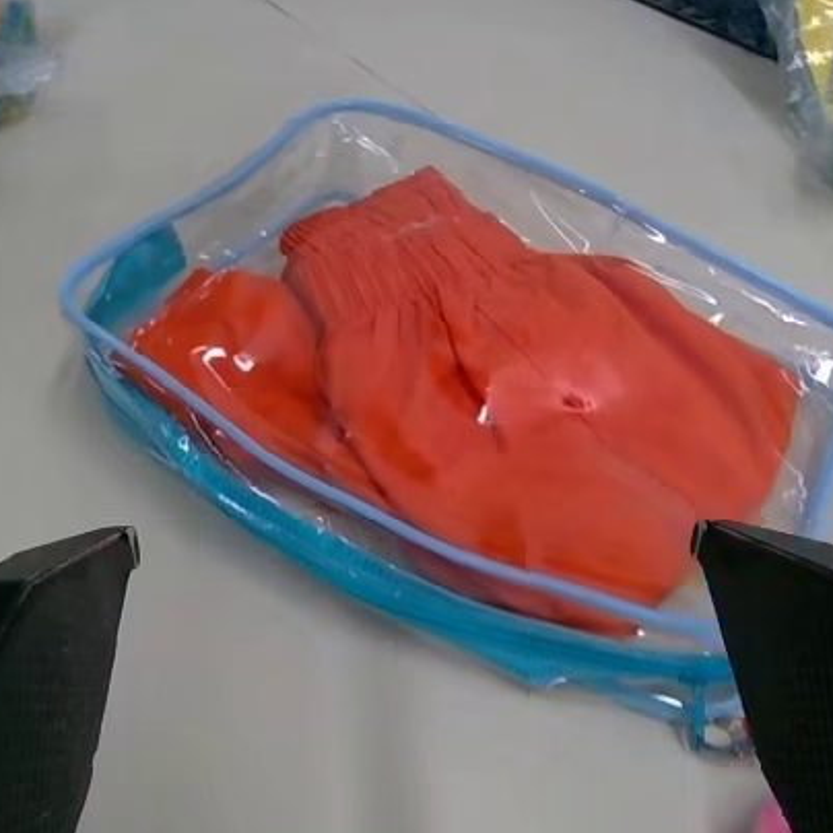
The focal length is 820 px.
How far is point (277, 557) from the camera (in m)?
0.258
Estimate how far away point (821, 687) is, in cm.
7.5
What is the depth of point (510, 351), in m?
0.271
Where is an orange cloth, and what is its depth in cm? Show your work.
Location: (528, 403)
Endpoints: (284, 273), (756, 513)
Size in the image = sqrt((756 - 284)**2 + (513 - 273)**2) = 530 px
Actual size ~ 17.7 cm
Depth = focal length * actual size / size in the image = 820 * 17.7 / 530 = 27.4 cm
